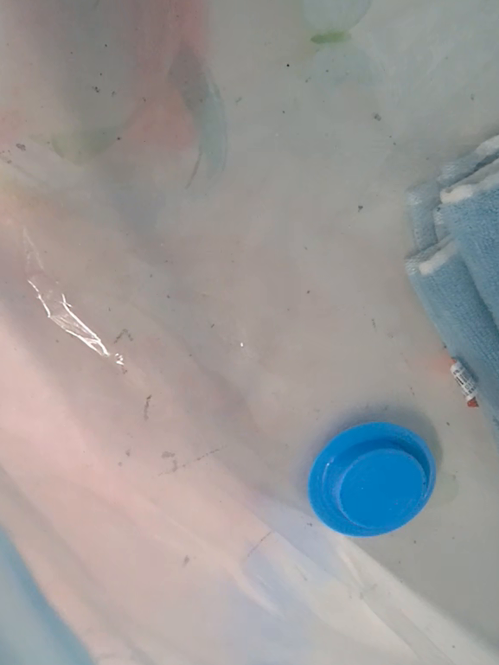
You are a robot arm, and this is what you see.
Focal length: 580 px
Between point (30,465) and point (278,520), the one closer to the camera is point (30,465).
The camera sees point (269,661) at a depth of 25.5 cm.
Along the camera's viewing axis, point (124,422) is 22.8 cm out.
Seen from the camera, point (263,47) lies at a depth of 24.0 cm.
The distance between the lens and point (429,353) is 27.3 cm.
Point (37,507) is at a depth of 21.8 cm.
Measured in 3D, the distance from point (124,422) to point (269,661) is 12.8 cm.
